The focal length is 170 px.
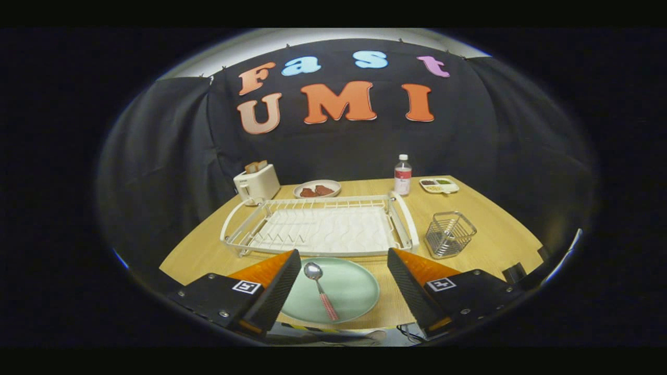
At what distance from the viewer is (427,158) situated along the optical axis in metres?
0.767

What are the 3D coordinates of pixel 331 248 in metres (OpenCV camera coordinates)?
(-0.014, 0.142, 0.370)

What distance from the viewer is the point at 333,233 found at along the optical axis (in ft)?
1.419

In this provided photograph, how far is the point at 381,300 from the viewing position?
0.734 feet

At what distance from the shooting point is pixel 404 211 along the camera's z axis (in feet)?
0.991

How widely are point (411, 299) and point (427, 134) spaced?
85.4 cm

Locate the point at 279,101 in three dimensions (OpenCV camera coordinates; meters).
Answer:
(-0.301, -0.544, 0.716)

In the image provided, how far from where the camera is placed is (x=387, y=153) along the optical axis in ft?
2.571

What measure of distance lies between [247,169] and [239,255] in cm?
41.0

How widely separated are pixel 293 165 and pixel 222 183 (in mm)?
528

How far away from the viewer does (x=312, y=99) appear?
0.698 meters

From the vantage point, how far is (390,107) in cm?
67.7

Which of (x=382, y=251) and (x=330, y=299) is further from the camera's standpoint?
(x=382, y=251)

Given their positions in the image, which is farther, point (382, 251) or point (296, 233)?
point (296, 233)

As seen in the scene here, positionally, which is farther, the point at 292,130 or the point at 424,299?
the point at 292,130

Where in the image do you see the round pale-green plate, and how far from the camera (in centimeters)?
(354, 291), 24.5 centimeters

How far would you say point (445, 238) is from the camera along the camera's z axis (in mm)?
269

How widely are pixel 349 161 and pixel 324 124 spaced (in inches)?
9.67
